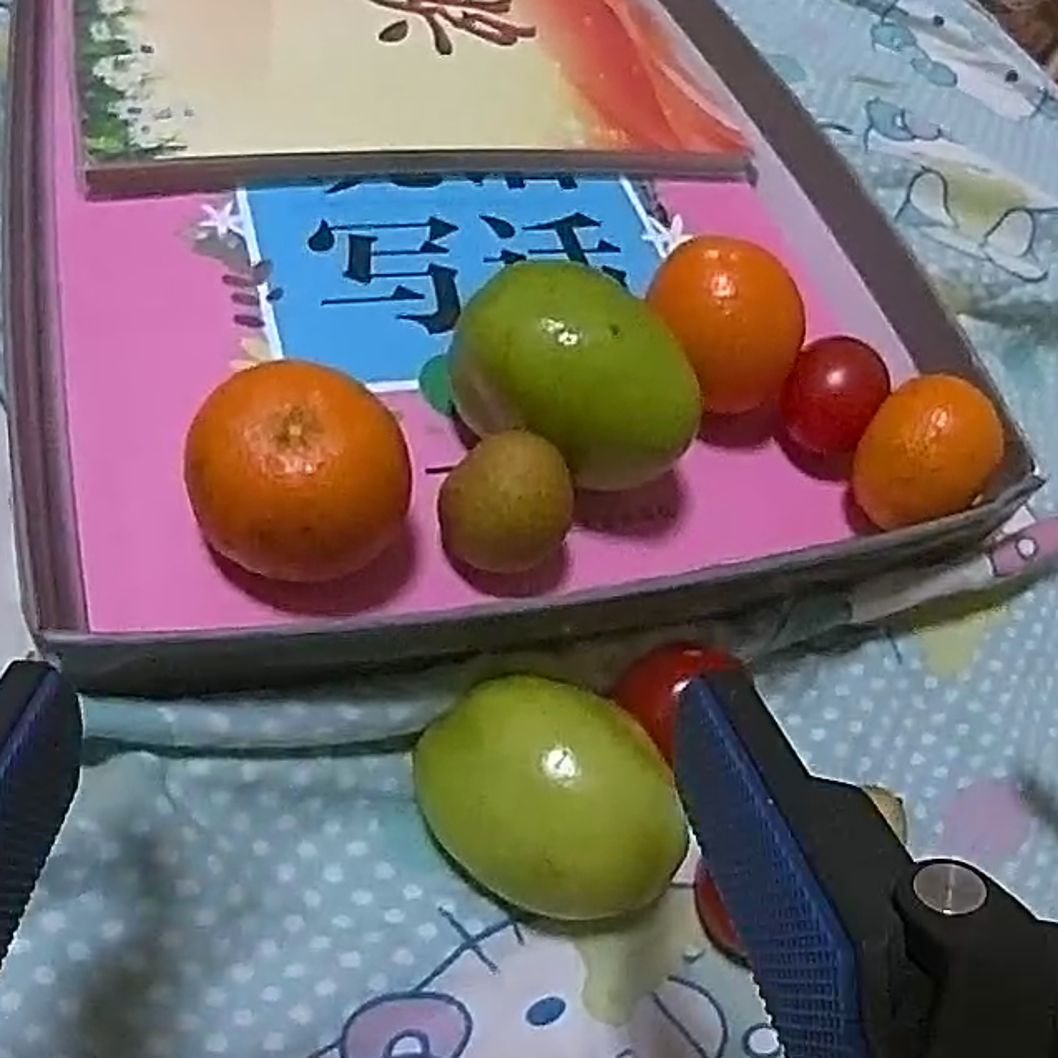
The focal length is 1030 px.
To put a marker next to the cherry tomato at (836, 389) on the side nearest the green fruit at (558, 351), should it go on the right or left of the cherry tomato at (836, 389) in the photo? left
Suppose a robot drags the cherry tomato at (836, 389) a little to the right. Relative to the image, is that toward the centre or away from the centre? away from the centre
